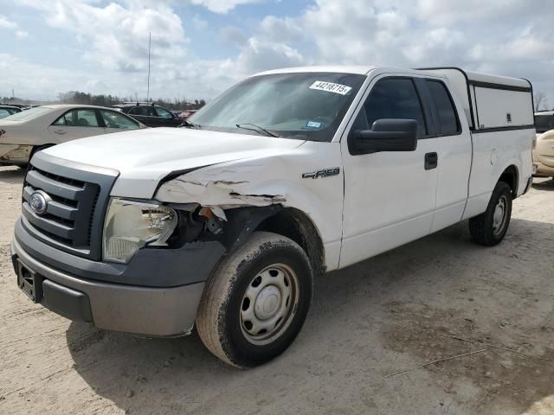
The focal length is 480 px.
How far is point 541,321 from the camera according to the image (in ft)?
12.5

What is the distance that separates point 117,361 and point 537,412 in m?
2.52

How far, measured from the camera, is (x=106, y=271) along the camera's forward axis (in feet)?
8.06

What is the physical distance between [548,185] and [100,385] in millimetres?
10848

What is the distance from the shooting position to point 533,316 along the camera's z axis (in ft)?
12.8

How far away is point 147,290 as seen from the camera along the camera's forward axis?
2.45m

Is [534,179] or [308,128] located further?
[534,179]

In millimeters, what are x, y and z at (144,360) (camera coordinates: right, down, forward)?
(-859, 994, 3072)

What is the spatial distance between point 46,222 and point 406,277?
3.34 meters

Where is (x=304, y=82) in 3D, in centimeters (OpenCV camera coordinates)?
(22, -101, 383)

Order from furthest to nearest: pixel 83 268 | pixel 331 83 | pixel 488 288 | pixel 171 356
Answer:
pixel 488 288
pixel 331 83
pixel 171 356
pixel 83 268

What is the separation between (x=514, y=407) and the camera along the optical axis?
269cm

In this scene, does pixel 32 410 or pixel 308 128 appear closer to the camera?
pixel 32 410

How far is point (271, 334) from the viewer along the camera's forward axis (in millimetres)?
3070

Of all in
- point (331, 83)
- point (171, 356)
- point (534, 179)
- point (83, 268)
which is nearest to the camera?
point (83, 268)

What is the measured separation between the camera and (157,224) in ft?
8.16

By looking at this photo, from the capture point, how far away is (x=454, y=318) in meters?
3.81

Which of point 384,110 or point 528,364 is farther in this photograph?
point 384,110

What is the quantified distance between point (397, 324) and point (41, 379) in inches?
97.9

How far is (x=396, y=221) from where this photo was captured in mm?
3879

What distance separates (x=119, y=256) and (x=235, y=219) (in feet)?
2.16

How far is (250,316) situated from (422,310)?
1716 millimetres

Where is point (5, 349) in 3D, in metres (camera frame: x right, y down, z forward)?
(-1.79, 0.94, 3.13)
